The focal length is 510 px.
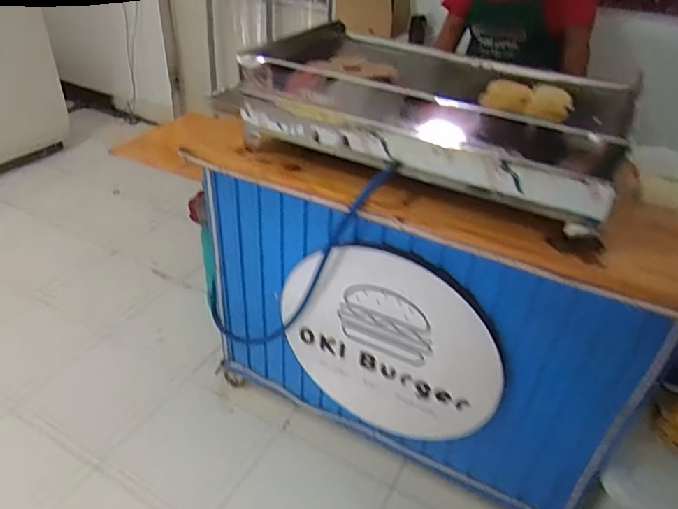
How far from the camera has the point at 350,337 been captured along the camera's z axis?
50.45 inches

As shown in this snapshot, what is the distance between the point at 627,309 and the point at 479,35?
4.002 feet

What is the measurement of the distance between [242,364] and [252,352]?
6.8 cm

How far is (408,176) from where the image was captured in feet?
3.287

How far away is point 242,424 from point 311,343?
52.8 cm

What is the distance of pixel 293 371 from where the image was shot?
1527mm

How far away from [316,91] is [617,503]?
109.5 cm

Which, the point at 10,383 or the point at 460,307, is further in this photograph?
the point at 10,383

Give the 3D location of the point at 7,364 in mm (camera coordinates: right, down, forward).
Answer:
(-1123, 373, 1728)

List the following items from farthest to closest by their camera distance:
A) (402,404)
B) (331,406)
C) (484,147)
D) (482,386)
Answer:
(331,406) > (402,404) > (482,386) > (484,147)

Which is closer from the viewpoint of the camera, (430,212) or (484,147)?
(484,147)

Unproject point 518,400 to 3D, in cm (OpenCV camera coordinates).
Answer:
(42.2, 34.5, 120.1)

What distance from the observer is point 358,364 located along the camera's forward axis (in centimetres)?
131.1

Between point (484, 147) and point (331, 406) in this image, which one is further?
point (331, 406)

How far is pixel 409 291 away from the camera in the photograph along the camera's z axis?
1.117 m

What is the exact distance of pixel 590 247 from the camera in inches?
35.17

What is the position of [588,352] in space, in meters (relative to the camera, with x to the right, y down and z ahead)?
(0.499, 0.197, 1.023)

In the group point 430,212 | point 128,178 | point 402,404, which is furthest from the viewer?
point 128,178

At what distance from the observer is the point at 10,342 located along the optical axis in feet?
5.854

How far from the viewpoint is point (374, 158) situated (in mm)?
1001

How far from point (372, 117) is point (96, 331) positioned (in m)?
1.483

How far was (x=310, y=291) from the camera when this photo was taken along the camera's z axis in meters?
1.211

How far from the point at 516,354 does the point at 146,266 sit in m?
1.593
